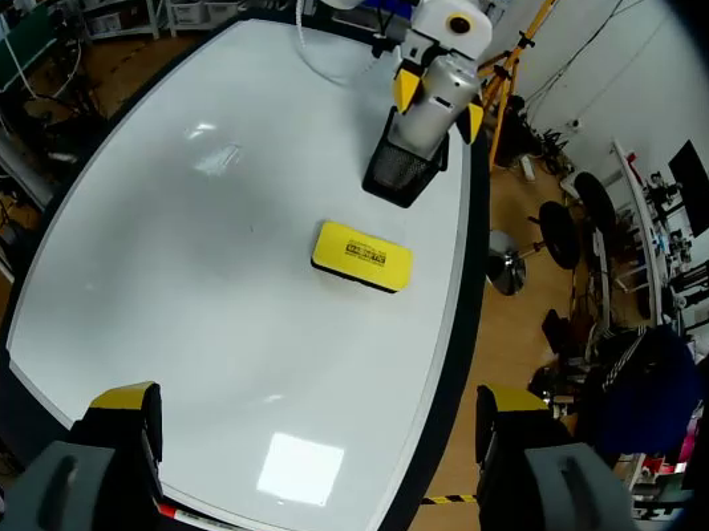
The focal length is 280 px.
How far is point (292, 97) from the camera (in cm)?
39.7
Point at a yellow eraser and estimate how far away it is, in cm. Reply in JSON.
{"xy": [348, 254], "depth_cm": 29.9}
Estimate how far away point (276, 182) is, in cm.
34.3
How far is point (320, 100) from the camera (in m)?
0.40
